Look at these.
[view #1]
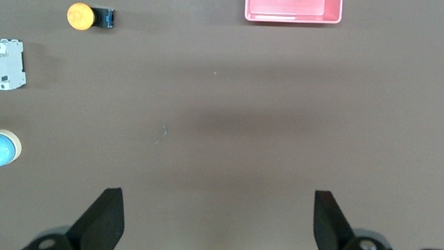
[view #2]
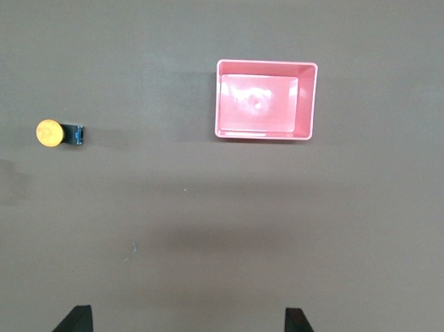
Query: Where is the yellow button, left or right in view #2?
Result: Left.
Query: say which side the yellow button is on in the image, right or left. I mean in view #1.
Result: Left.
